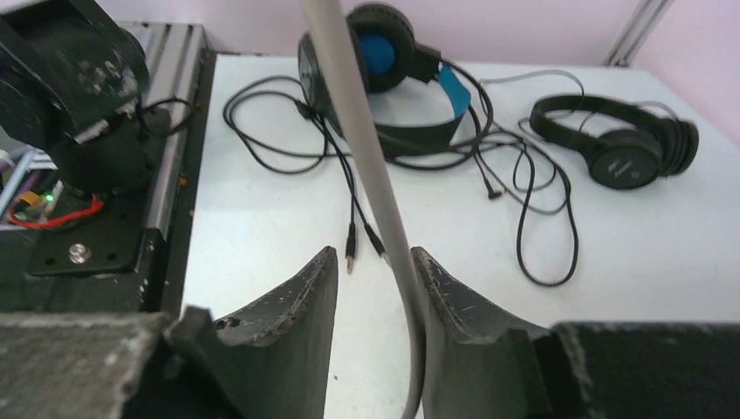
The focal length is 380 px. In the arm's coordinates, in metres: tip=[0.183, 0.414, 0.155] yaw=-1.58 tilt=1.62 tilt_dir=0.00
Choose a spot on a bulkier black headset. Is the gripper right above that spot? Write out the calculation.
Bulkier black headset: pixel (646, 152)
Where the gripper would land: (346, 379)
Offset right in the image: about 0.289 m
Offset up in the image: about 0.211 m
Image right, in the arm's axes = (cos(yaw), sin(yaw)) = (cos(-1.58), sin(-1.58)) = (-0.009, -1.000)
Image up, in the arm's axes = (-sin(yaw), cos(yaw)) = (1.000, -0.009)
Move = offset right * image right + offset up * image up = 0.289 * (-0.009, -1.000) + 0.211 * (1.000, -0.009) = (0.208, -0.291) m
Target = tip + move = (0.183, 0.414) + (0.208, -0.291) = (0.391, 0.123) m
Distance to move = sqrt(0.208^2 + (-0.291)^2) = 0.358 m
Lined up (within 0.02 m)? 0.358 >= 0.02, so no
